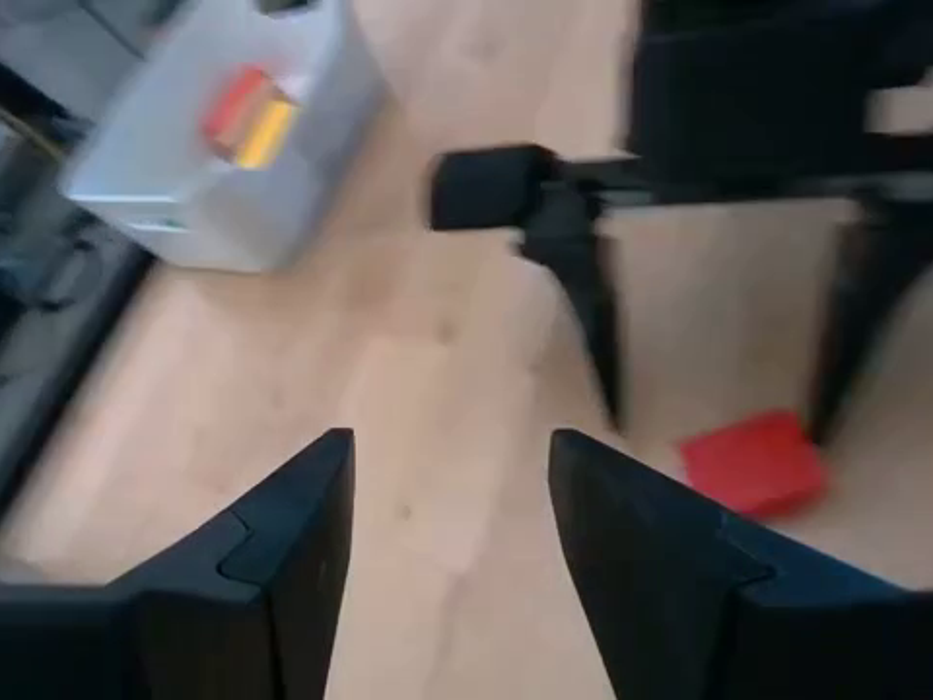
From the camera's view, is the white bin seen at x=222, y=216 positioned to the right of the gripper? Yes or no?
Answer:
no
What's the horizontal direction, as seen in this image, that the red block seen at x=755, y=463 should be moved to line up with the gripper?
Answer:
left
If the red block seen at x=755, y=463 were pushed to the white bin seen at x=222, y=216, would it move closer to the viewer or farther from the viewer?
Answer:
farther
